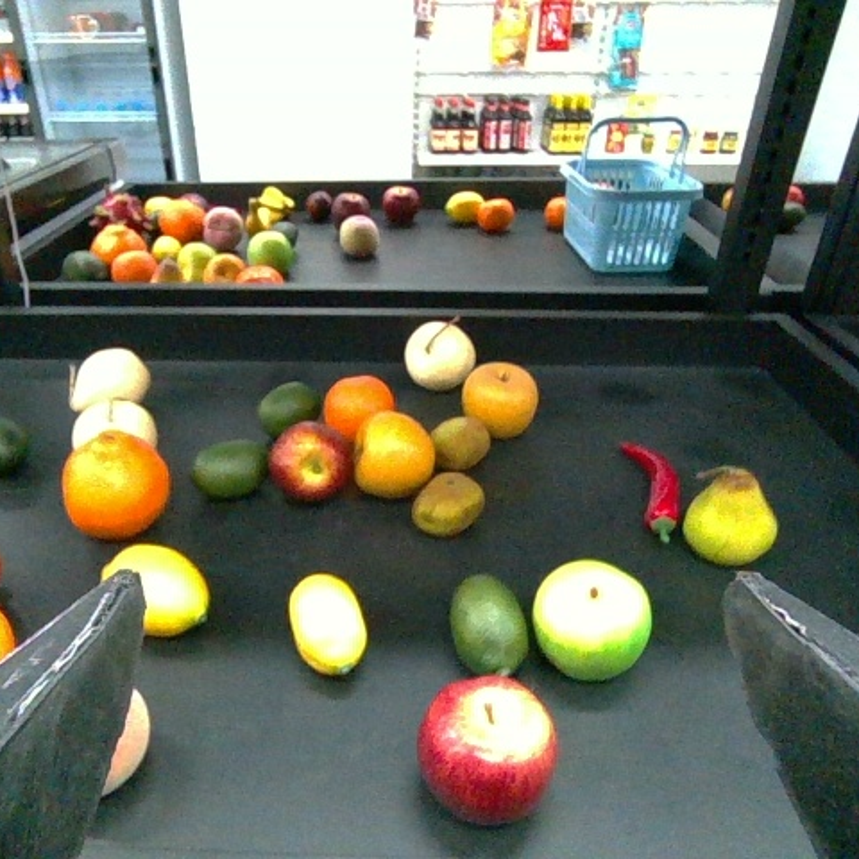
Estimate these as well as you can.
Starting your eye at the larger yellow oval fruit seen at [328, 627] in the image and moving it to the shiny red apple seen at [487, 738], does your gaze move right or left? right
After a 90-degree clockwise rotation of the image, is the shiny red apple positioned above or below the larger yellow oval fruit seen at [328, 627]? below
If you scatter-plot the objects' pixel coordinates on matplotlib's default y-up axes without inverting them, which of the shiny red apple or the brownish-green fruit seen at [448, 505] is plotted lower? the brownish-green fruit
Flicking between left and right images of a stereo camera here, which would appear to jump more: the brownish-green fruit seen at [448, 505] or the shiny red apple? the shiny red apple
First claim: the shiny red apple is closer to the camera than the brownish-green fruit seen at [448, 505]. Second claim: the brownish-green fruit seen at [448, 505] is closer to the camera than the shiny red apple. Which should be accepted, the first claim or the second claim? the first claim
